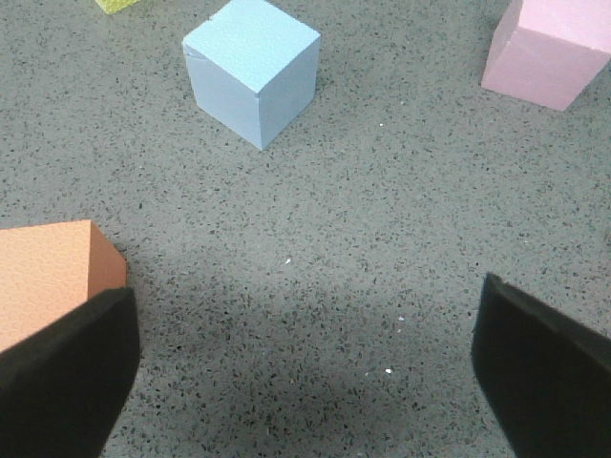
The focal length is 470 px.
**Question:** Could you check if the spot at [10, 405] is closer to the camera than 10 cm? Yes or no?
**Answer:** Yes.

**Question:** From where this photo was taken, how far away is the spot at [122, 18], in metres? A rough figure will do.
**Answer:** That's 0.36 m.

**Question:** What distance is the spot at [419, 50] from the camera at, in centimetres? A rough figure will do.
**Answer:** Looks like 37 cm.

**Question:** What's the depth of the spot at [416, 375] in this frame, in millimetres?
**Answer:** I'd estimate 259 mm.

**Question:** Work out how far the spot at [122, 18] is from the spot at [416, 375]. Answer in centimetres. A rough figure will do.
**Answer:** Estimated: 33 cm.

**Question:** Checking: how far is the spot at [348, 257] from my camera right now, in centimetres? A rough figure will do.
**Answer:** Maybe 29 cm.

